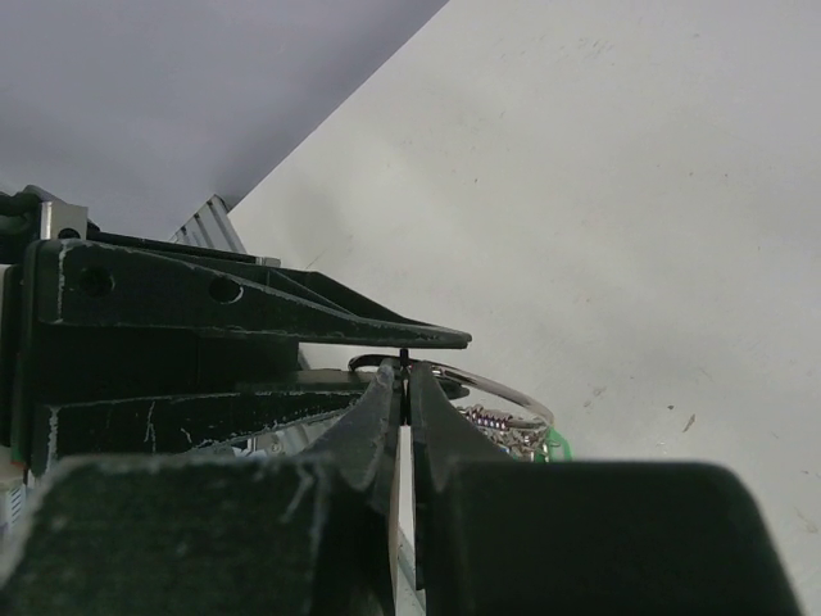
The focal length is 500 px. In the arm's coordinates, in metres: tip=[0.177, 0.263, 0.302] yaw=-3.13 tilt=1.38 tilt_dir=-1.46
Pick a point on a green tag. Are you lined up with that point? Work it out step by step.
Green tag: at (561, 444)
Going straight down, the gripper lands at: (581, 491)
Error right in the picture ≈ -0.010 m
Error up in the picture ≈ 0.034 m
Picture right, in the arm's axes = (cos(yaw), sin(yaw)) = (cos(-3.13), sin(-3.13)) = (-1.000, -0.012)
Picture up, in the arm's axes = (-sin(yaw), cos(yaw)) = (0.012, -1.000)
Move = error right × picture right + error up × picture up = -0.010 × (-1.000, -0.012) + 0.034 × (0.012, -1.000) = (0.010, -0.034) m
Goal = tip + move = (0.177, 0.263) + (0.010, -0.034) = (0.187, 0.229) m
Length of the move = √(0.010² + (-0.034)²) = 0.035 m
Lined up (within 0.02 m)? 0.035 ≥ 0.02, so no
